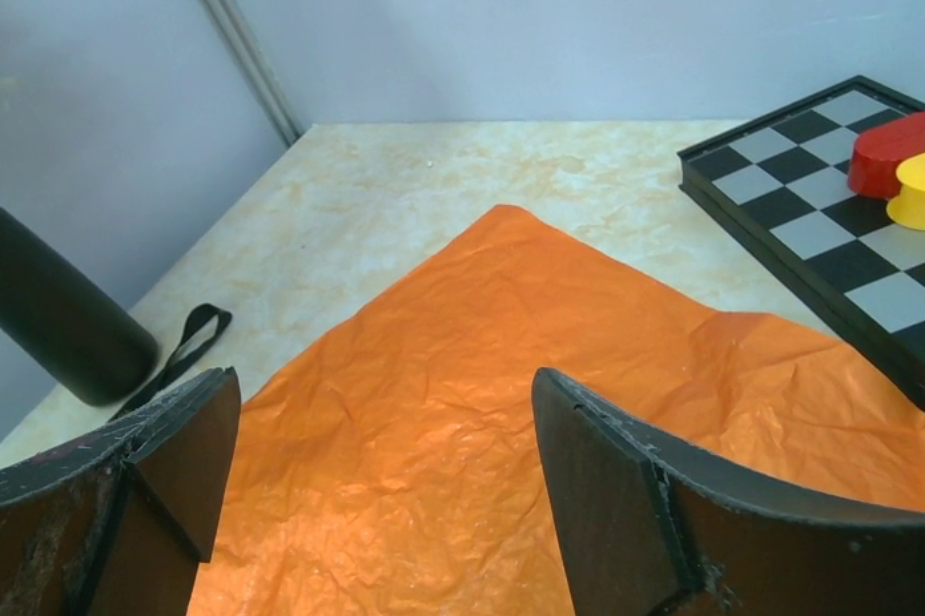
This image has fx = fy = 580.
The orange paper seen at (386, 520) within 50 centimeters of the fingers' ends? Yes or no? yes
